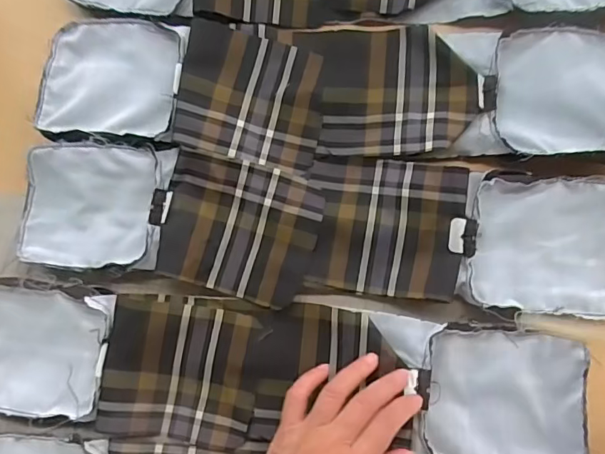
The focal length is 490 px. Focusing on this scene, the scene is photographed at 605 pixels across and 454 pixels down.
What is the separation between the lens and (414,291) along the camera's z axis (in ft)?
1.311

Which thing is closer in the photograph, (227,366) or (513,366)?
(513,366)

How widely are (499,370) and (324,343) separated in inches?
5.77

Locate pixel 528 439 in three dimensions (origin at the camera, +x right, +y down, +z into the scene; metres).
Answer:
(0.181, 0.170, 0.381)

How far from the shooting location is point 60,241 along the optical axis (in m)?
0.462

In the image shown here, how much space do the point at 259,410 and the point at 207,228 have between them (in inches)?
6.47

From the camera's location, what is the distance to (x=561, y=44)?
400 mm

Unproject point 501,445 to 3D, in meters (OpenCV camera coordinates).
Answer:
(0.160, 0.175, 0.381)

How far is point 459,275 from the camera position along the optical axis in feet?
1.300

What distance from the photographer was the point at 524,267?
1.300 feet

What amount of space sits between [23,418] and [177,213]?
0.224 m

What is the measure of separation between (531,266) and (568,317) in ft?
0.159

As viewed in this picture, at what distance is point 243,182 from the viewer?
0.435 meters

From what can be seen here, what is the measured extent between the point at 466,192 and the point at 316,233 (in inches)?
5.19

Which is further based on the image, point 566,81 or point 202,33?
point 202,33

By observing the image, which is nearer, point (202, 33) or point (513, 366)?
point (513, 366)

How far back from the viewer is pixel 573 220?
1.297 ft

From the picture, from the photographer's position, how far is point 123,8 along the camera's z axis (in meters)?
0.467

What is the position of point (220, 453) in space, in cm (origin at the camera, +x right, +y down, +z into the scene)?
(-7.0, 19.4, 42.5)

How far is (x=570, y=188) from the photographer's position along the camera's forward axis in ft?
1.279

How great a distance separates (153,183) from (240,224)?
0.085m
